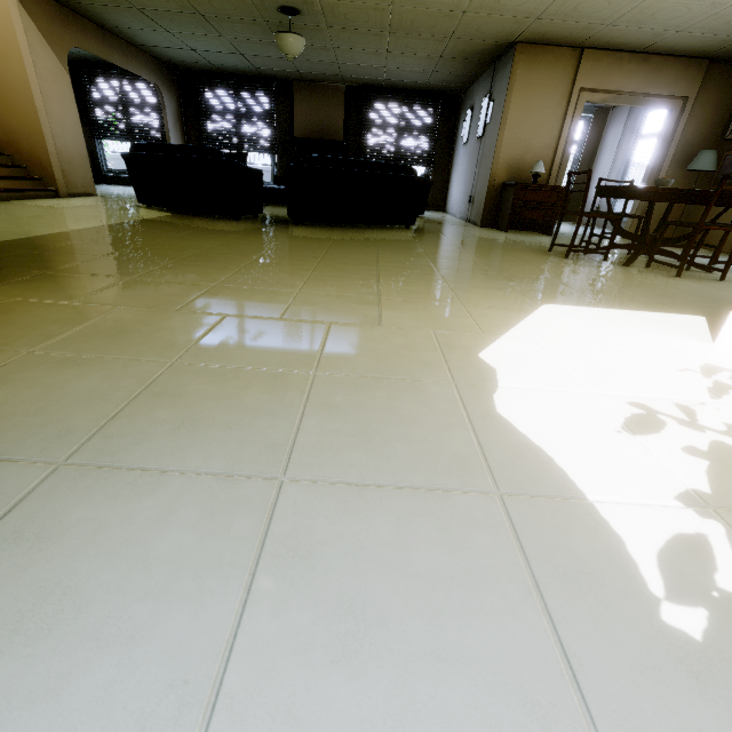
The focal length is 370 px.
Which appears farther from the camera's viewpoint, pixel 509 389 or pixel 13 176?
pixel 13 176

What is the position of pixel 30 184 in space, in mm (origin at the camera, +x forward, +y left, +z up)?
(5801, 5320, 2873)

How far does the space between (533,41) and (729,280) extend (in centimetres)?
489

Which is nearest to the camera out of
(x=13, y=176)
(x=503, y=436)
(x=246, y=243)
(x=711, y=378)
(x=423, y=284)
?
(x=503, y=436)

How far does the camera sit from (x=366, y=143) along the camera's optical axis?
9.88 m

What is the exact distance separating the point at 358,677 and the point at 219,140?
12110 millimetres

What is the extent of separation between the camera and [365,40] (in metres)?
6.35

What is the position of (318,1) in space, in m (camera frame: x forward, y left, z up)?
(5.09, 0.66, 5.06)

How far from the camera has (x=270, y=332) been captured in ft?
5.28

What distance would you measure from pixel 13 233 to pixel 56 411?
3.31 meters

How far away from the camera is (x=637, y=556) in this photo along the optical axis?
0.72m

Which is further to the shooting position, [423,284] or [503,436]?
[423,284]

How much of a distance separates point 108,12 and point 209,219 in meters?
4.42

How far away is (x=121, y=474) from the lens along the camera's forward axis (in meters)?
0.81

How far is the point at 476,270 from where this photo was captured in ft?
10.5

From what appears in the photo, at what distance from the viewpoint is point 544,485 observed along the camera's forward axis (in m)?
0.88

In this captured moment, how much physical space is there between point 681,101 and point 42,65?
10.3 meters

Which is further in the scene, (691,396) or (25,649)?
(691,396)

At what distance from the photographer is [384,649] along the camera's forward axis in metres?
0.55

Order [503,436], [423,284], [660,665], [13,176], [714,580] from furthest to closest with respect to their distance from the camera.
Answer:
[13,176]
[423,284]
[503,436]
[714,580]
[660,665]

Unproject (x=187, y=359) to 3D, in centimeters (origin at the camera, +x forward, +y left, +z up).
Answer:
(132, 65, 2)

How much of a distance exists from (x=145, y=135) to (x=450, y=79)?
8.03 meters

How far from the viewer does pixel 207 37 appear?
6.81 metres
